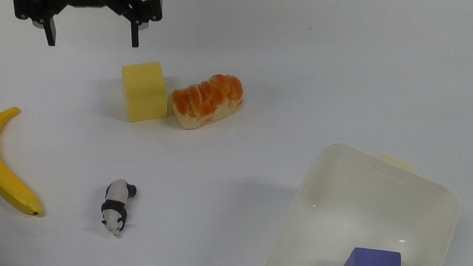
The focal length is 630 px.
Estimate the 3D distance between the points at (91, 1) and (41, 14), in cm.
5.8
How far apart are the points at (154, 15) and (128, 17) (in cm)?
2.7
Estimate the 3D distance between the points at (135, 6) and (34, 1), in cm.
10.6
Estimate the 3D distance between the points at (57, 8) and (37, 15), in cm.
3.0
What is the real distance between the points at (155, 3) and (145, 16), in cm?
2.7
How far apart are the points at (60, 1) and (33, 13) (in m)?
0.05
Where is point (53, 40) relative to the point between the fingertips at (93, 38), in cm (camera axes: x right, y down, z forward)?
-4.3, 0.5, -1.1
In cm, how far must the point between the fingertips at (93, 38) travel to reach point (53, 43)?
4.5
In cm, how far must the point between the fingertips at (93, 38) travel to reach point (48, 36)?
5.0
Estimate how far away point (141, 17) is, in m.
0.67
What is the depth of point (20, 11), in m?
0.66
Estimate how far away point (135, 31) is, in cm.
68.4
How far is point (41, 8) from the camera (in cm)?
66.6
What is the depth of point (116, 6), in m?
0.64
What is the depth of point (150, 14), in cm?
65.8
